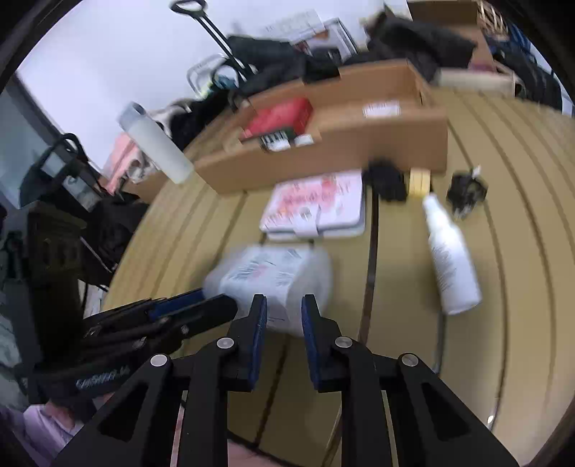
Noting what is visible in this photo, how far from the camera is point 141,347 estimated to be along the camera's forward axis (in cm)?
8.3

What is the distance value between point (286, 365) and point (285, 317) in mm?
57

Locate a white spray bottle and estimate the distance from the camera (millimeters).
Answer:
(449, 255), 119 millimeters

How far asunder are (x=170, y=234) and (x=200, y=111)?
1.594 feet

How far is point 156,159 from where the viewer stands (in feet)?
1.301

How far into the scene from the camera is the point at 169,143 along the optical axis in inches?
15.58

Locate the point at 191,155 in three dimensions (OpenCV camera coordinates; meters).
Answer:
(-0.264, -0.254, 0.558)

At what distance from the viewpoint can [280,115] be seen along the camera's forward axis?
12.66 inches

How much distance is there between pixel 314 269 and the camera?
153mm

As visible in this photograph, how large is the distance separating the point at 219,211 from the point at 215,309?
208mm

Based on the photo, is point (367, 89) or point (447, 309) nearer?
point (447, 309)

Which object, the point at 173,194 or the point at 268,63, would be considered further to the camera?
the point at 268,63

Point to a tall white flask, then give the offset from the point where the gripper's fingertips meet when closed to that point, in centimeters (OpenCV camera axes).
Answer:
[156,144], offset (-26.7, -24.5, 24.4)

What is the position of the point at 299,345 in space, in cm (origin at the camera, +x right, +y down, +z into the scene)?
(1.2, 8.0, 16.1)

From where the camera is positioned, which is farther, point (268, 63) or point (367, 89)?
point (268, 63)

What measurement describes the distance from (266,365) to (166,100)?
143.4cm

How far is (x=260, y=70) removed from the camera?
0.587m

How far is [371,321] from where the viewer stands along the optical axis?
14.7cm

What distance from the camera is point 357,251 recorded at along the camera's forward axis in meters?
0.183
